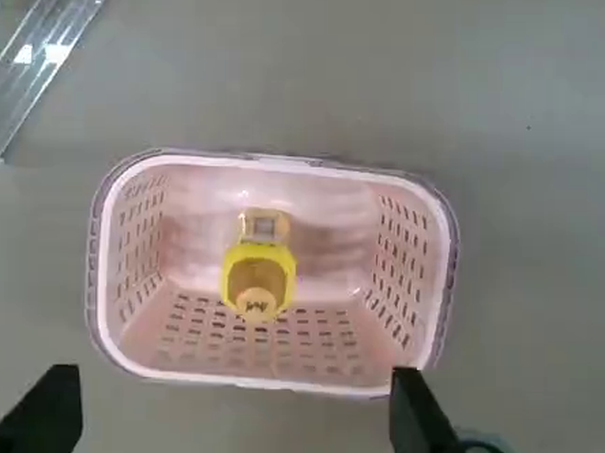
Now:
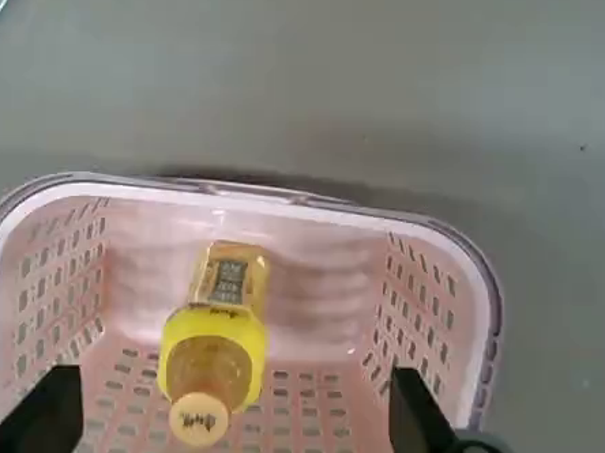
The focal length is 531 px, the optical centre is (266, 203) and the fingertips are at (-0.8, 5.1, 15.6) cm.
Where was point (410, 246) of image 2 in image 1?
[396, 201]
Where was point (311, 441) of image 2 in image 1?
[327, 349]
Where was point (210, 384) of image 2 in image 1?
[262, 283]
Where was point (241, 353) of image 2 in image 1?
[280, 268]
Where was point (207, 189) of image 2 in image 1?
[251, 158]
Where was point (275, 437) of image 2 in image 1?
[301, 347]
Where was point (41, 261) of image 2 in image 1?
[129, 217]
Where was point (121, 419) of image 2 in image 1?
[186, 337]
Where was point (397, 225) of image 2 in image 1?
[383, 177]
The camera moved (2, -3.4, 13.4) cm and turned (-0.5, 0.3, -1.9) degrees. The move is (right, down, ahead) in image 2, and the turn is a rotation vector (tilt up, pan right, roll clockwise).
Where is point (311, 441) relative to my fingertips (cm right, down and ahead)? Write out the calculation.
In image 1: (327, 349)
Lens distortion: small
Corrected for the turn = (327, 349) rotated by (0.5, -0.3, 1.9) degrees = (319, 346)
Disparity in y = 346 - 441 = -95 px
Pixels from centre = 346 - 203 = 143 px
Depth = (focal length * move down - pixels from centre * move ahead) / disparity = (531 * (-3.4) - 143 * 13.4) / (-95) = (-1805.4 - 1916.2) / (-95) = -3721.6 / (-95) = 39.2 cm
Right of the camera ~ 3.3 cm
Down from the camera ~ 17.8 cm
Offset = (right, down, depth) - fingertips = (3.3, 17.8, 39.2) - (-0.8, 5.1, 15.6) = (4.1, 12.7, 23.6) cm
If I closed now, would that point be between the fingertips? no
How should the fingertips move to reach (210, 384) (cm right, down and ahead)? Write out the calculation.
In image 1: (262, 283)
Lens distortion: small
Corrected for the turn = (262, 283) rotated by (0.5, -0.3, 1.9) degrees = (257, 278)
Disparity in y = 278 - 384 = -106 px
Pixels from centre = 278 - 203 = 75 px
Depth = (focal length * move down - pixels from centre * move ahead) / disparity = (531 * (-3.4) - 75 * 13.4) / (-106) = (-1805.4 - 1005) / (-106) = -2810.4 / (-106) = 26.5 cm
Right of the camera = (x - centre x) * depth / focal length = (210 - 266) * 26.5 / 531 = -2.8 cm
Down from the camera = (y - centre y) * depth / focal length = (384 - 203) * 26.5 / 531 = 9.0 cm
Offset = (right, down, depth) - fingertips = (-2.8, 9.0, 26.5) - (-0.8, 5.1, 15.6) = (-2.0, 3.9, 10.9) cm
If I closed now, would that point be between the fingertips? no
